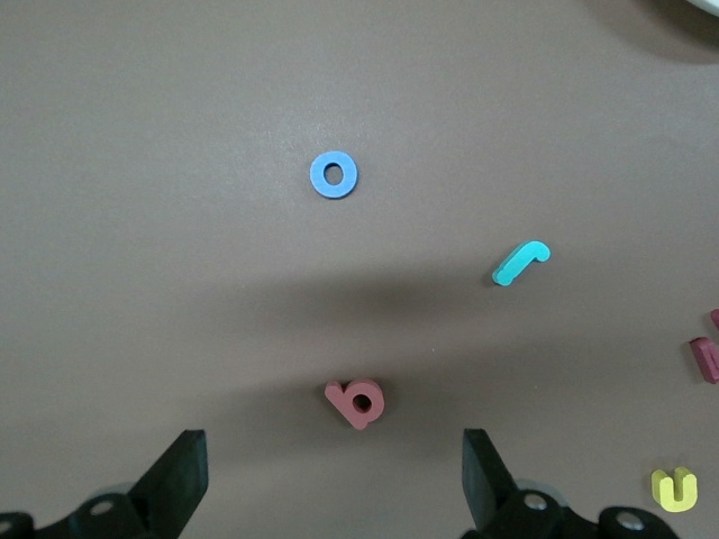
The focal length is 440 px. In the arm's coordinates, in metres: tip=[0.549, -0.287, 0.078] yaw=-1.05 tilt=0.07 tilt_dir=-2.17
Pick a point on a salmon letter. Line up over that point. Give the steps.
Salmon letter: at (355, 402)
Spot straight below the gripper: (340, 360)
Error right in the image ~ 0.008 m
Error up in the image ~ -0.025 m
Image right, in the arm's axes = (cos(yaw), sin(yaw)) = (cos(-1.05), sin(-1.05)) = (0.498, -0.867)
Image up, in the arm's axes = (-sin(yaw), cos(yaw)) = (0.867, 0.498)
Move = error right * image right + error up * image up = 0.008 * (0.498, -0.867) + (-0.025) * (0.867, 0.498) = (-0.018, -0.019) m
Target = tip + move = (0.549, -0.287) + (-0.018, -0.019) = (0.531, -0.306) m
Length of the move = sqrt((-0.018)**2 + (-0.019)**2) = 0.026 m
Lined up before the move (within 0.02 m)? 0.026 >= 0.02, so no
